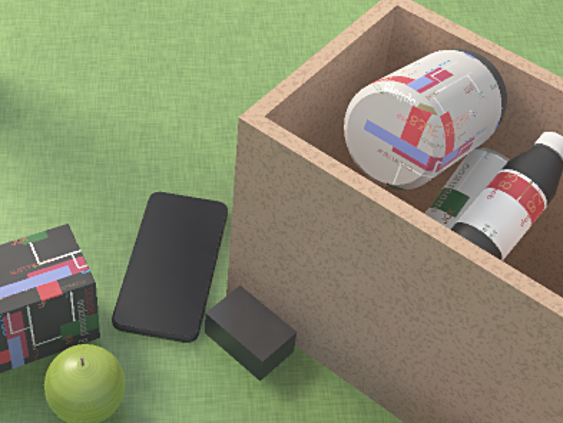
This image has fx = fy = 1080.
Input: How far away from the viewer does the bottle near column 516, row 197 sit? Roughly is fine.
Output: Approx. 78 centimeters
Input: How far away from the viewer does the jar near column 424, row 118 sit? Roughly is fine.
Output: Approx. 75 centimeters
Input: How far away from the viewer does the box near column 17, row 303 sit? Roughly is fine.
Output: Approx. 83 centimeters
Input: How far away from the viewer does the surface at column 353, row 346 sit? Roughly is fine.
Output: Approx. 86 centimeters
Input: How far away from the viewer does the block near column 249, row 333 sit? Roughly is fine.
Output: Approx. 88 centimeters
Input: How far away from the viewer does the surface at column 159, row 290 sit? Roughly is fine.
Output: Approx. 93 centimeters
